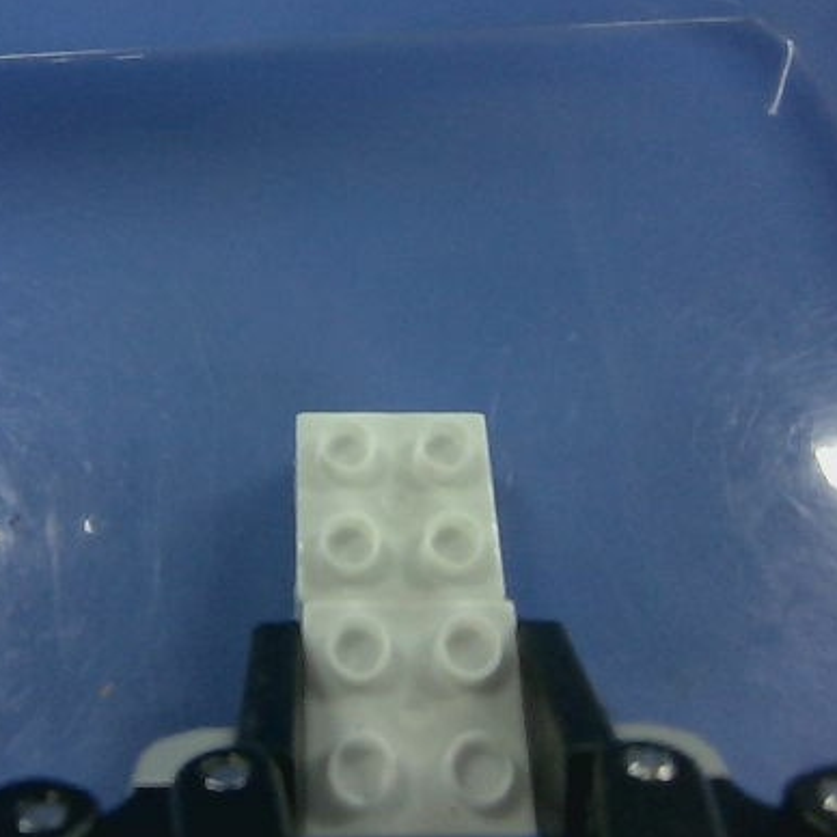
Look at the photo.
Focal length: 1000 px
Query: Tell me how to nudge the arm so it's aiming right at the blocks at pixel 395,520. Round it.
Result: Shift 0.00 metres left and 0.03 metres up.
